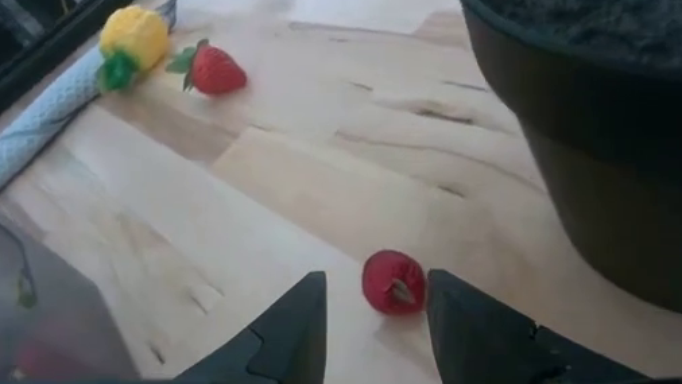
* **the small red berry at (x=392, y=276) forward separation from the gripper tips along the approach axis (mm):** 35
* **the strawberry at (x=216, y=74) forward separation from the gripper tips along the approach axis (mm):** 200
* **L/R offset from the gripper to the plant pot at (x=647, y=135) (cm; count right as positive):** 3.7
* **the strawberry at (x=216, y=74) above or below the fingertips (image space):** above
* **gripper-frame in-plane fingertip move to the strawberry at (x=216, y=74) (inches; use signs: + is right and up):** -3.5, 1.5
